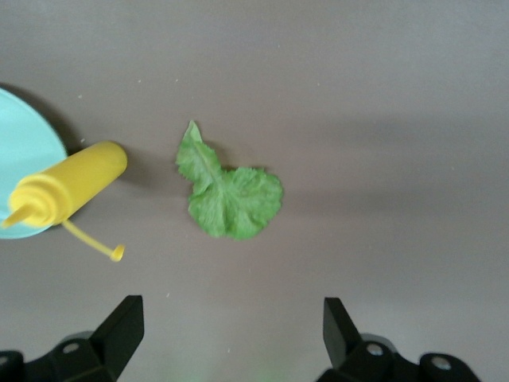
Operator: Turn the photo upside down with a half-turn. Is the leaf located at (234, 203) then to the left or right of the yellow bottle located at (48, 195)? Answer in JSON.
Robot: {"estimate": "left"}
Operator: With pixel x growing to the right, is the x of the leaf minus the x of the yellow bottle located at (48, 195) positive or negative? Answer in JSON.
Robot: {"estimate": "positive"}
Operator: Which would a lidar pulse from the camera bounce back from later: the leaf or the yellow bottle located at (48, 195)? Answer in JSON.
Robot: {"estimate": "the leaf"}
